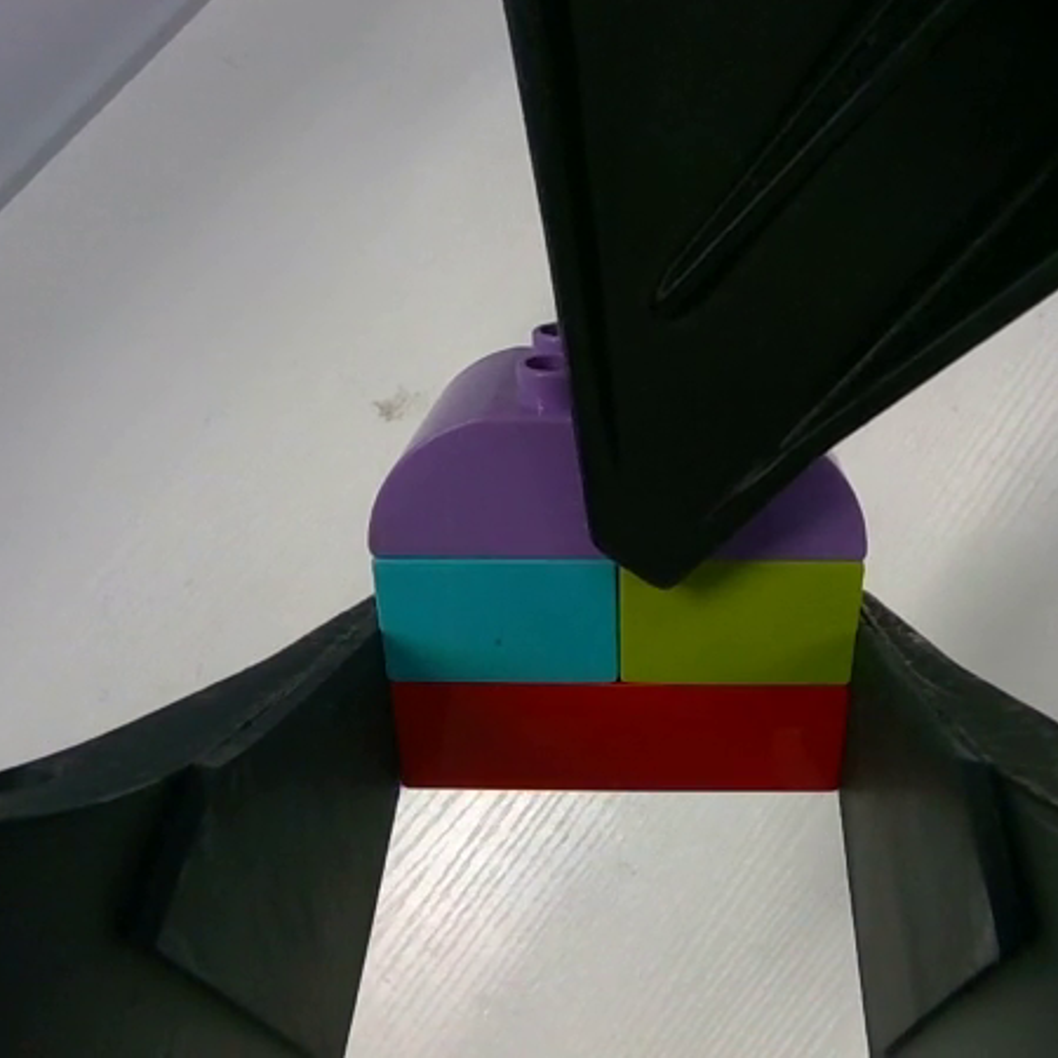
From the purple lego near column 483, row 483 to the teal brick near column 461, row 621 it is 1.9 cm.
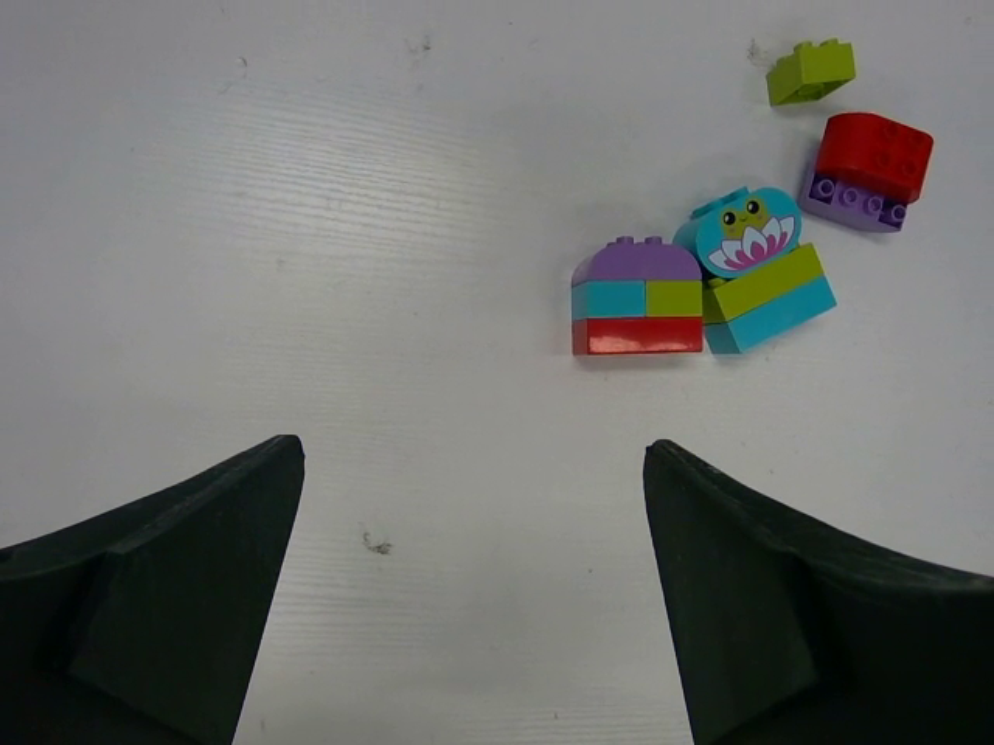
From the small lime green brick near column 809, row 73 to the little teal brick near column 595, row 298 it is 17.0 cm.
